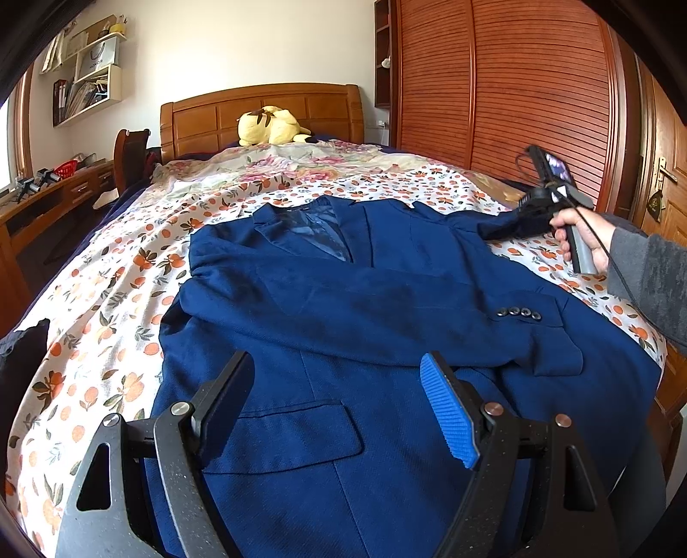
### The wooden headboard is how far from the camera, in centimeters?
around 131.1 cm

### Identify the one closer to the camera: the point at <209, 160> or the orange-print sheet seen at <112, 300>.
the orange-print sheet seen at <112, 300>

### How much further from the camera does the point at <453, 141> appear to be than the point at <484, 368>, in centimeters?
around 86.7 cm

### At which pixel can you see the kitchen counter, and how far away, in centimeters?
no kitchen counter in this image

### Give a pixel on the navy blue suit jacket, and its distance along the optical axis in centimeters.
<365, 326>, 23.9 cm

